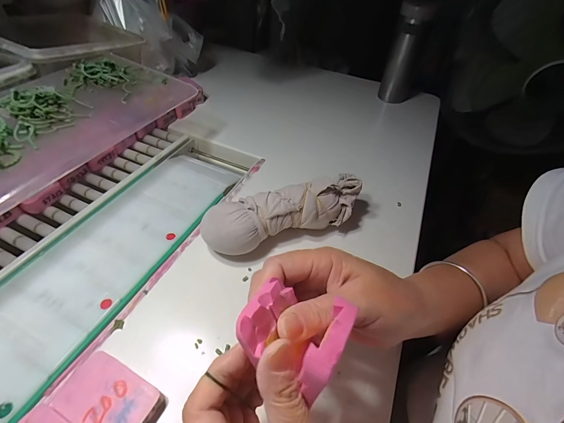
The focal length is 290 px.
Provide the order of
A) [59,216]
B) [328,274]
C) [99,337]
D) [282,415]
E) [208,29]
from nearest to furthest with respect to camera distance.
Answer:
[282,415]
[328,274]
[99,337]
[59,216]
[208,29]

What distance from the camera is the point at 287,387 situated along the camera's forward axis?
0.141 metres

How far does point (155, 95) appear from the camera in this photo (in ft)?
1.285

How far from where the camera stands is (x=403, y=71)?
28.73 inches

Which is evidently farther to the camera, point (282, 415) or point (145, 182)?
point (145, 182)

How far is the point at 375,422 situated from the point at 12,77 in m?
0.549

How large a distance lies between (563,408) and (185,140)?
0.523 metres

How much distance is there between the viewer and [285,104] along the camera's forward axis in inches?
35.79

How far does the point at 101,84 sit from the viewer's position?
0.378 meters

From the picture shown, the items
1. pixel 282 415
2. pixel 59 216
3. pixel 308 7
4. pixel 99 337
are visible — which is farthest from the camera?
pixel 308 7

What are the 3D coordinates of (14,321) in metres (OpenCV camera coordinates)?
(-0.246, 0.100, 0.265)

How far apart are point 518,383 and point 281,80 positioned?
2.725ft

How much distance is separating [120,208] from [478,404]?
0.397m

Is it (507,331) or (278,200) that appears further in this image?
(278,200)

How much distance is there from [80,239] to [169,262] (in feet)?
0.337

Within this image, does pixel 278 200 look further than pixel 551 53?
No

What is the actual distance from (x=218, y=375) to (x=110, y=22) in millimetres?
624

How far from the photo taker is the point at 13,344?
253mm

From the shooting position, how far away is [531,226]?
0.271 metres

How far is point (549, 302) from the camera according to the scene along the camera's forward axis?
19.2 cm

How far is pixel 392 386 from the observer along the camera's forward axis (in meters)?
0.258

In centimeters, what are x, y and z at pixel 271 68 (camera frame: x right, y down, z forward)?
(-3.0, -40.7, 82.2)

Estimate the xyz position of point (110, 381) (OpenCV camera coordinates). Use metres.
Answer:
(-0.138, 0.137, 0.233)
